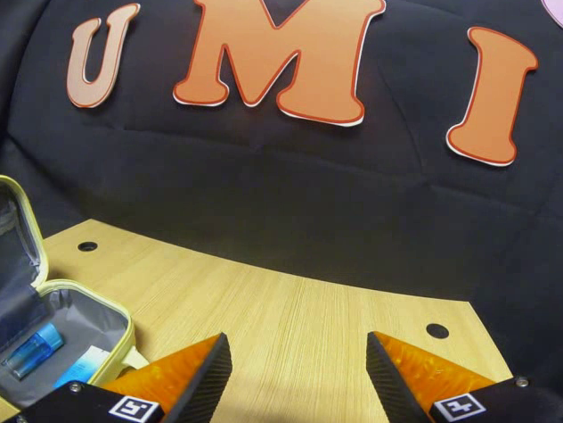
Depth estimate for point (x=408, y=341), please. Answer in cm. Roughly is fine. I'd say 45cm.
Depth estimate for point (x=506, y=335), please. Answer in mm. 555mm from the camera.
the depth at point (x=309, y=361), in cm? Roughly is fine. About 39cm from the camera.
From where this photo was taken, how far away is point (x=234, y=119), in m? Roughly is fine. Point (x=234, y=119) sits about 0.50m away.
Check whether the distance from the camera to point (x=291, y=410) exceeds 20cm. Yes.
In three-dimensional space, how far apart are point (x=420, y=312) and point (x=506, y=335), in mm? 368mm or so.
